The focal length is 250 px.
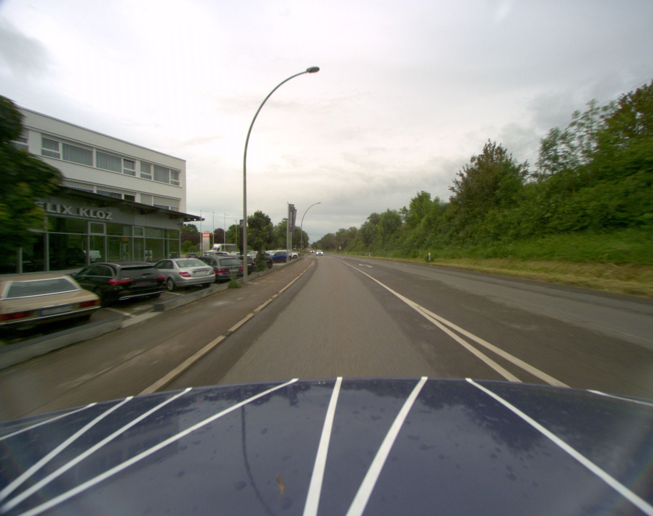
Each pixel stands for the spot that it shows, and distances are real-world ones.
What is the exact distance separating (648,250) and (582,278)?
2043mm

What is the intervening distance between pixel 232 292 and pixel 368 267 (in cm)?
1430

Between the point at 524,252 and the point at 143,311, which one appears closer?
the point at 143,311

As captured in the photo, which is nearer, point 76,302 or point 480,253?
point 76,302

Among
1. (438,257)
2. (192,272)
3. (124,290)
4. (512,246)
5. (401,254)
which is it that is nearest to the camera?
(124,290)

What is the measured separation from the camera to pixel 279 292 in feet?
33.2

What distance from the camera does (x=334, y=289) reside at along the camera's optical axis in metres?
10.7

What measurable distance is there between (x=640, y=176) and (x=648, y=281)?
16.3 feet

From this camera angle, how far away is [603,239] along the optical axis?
10.1 m

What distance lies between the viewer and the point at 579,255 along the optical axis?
33.4ft

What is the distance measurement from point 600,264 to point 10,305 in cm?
1854

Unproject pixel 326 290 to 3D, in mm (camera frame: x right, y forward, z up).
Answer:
(65, 10512, -1361)

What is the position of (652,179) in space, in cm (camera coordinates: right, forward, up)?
(1304, 920, 313)

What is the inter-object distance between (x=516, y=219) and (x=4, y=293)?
22.4 meters

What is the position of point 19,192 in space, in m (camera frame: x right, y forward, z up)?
(-5.65, 4.95, 1.21)

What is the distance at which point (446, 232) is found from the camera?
25.9m

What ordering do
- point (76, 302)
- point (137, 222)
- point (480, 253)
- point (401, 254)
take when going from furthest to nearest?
point (401, 254) → point (137, 222) → point (480, 253) → point (76, 302)

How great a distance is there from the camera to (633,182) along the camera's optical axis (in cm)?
1003

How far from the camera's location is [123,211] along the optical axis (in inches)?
780

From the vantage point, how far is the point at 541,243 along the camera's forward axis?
11831mm

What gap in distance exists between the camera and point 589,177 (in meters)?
12.7

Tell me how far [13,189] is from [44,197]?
399mm
